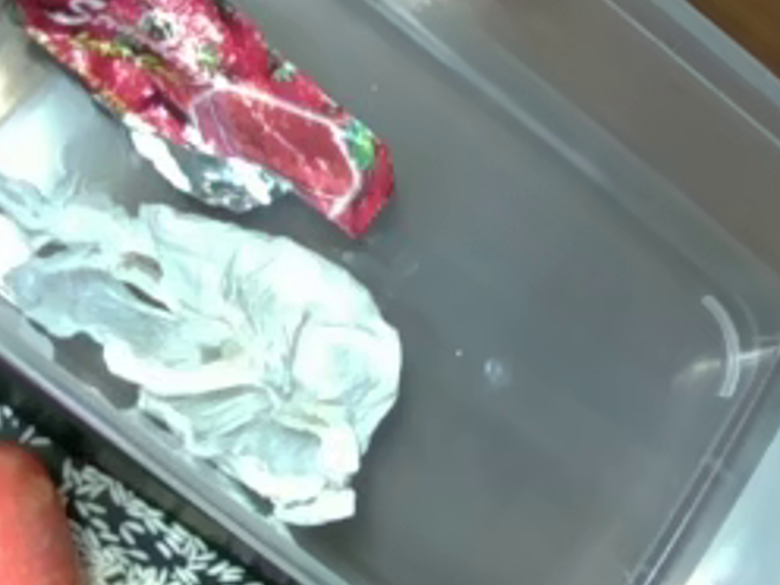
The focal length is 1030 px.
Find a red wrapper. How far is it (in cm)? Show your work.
Pixel: (124, 11)
Edges: (168, 137), (261, 35)
Size in pixels = sqrt((261 - 168)^2 + (137 - 35)^2) = 138 px
Actual size: about 4.8 cm
Distance = focal length * actual size / size in pixels = 1030 * 4.8 / 138 = 35.8 cm
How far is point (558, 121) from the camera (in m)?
0.38
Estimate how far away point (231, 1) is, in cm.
36.6
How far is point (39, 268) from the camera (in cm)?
30.9
